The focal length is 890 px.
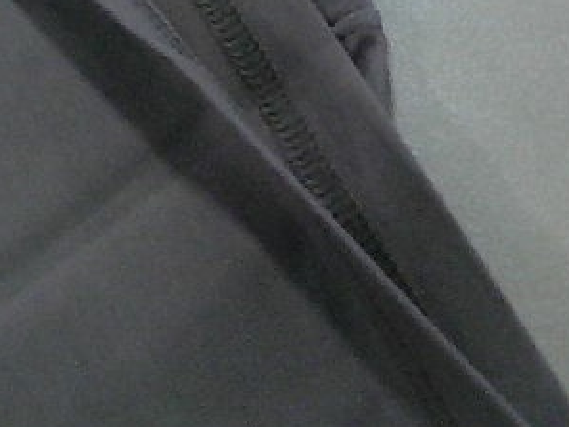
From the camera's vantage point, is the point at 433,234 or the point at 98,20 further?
the point at 98,20

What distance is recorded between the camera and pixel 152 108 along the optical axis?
0.19 m

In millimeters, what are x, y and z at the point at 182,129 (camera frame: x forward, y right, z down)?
(189, -22, -18)

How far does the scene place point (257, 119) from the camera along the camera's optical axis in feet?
0.61

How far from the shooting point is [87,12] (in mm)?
201

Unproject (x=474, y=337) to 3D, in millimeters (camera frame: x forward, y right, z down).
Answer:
(165, 35, 23)

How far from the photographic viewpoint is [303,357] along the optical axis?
170 mm

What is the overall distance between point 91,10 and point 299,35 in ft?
0.16

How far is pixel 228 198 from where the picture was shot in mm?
182

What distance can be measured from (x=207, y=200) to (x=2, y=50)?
62 millimetres

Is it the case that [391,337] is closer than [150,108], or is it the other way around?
[391,337]

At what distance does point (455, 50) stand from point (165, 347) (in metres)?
0.09

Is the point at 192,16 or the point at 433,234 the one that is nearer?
the point at 433,234

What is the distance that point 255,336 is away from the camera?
17.3 centimetres

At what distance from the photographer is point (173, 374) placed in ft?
0.57

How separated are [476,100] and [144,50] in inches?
2.88

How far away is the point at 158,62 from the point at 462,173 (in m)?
0.07

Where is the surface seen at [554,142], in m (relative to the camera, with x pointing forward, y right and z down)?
(0.179, 0.055, -0.014)

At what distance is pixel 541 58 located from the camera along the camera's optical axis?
0.606 ft

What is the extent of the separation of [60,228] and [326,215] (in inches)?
2.20

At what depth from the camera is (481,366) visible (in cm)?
16.4
